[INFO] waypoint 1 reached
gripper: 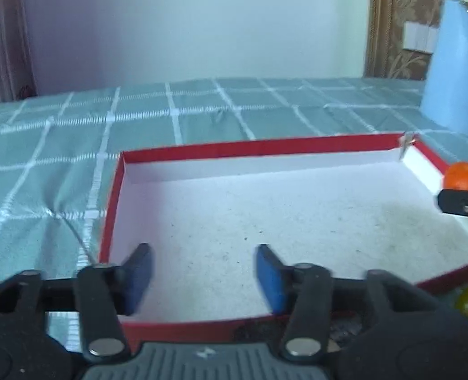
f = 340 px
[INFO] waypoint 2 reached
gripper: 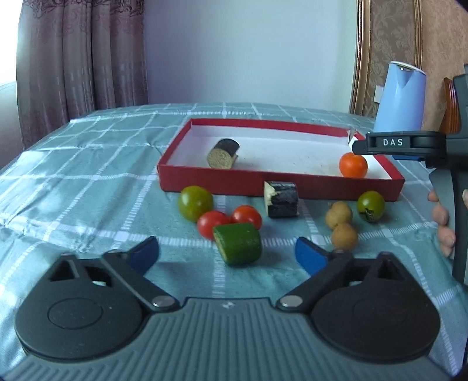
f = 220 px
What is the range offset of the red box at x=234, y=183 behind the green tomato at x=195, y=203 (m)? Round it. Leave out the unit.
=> 0.04
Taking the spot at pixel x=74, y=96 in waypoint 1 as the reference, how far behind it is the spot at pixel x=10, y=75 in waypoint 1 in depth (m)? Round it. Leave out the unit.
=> 0.45
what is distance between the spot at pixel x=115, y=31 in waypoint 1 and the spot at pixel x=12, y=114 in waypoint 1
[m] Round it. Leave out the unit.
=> 0.69
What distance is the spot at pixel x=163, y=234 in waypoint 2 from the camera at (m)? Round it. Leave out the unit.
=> 0.19
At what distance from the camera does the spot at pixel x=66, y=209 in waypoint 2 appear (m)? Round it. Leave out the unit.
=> 0.20
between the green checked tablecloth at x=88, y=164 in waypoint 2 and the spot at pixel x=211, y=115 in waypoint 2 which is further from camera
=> spot at pixel x=211, y=115 in waypoint 2
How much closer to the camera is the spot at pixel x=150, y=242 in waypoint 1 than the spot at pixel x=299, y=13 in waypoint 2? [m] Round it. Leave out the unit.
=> 0.58
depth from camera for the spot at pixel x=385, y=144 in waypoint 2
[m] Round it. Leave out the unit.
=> 0.17
